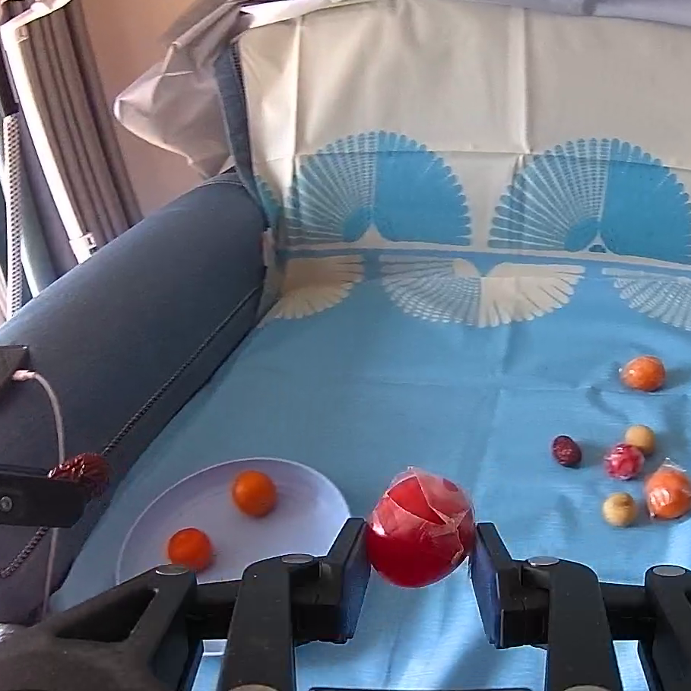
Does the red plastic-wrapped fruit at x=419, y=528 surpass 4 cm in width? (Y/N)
N
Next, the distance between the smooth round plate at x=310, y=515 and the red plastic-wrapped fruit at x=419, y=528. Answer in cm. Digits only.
35.2
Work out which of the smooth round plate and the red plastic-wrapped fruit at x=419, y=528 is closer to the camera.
red plastic-wrapped fruit
